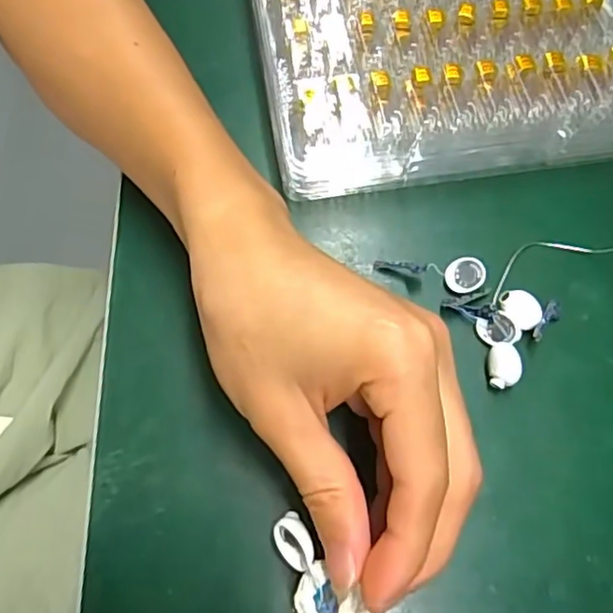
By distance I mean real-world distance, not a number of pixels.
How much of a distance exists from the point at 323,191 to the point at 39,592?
0.28m

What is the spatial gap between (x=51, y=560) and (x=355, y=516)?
0.26 metres

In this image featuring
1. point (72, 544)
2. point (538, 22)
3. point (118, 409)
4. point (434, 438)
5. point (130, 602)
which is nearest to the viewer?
point (434, 438)

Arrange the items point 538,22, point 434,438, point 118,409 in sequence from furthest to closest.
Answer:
1. point 538,22
2. point 118,409
3. point 434,438

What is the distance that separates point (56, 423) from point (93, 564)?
19.7 centimetres

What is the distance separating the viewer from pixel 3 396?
432 mm

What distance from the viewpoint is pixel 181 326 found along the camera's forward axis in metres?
0.28

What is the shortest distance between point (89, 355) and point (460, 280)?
0.880ft

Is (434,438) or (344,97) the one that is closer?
(434,438)

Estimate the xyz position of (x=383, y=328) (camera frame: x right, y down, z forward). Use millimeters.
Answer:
(25, 6, 197)

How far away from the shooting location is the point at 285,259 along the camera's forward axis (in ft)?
0.73

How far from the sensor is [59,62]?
282mm

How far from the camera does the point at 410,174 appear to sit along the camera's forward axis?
296mm

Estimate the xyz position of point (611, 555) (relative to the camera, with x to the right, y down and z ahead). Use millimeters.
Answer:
(120, 95, 256)

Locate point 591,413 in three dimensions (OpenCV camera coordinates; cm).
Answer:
(12.4, 4.5, 27.6)

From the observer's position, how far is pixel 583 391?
279 mm

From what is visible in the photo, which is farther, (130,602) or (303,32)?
(303,32)

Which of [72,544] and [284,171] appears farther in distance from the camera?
[72,544]

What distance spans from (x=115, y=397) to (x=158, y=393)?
0.065 ft

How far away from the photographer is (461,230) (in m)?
0.30

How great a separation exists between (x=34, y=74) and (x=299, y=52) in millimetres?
131

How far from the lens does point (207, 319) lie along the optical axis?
22.7cm

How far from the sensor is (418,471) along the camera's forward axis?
0.20m
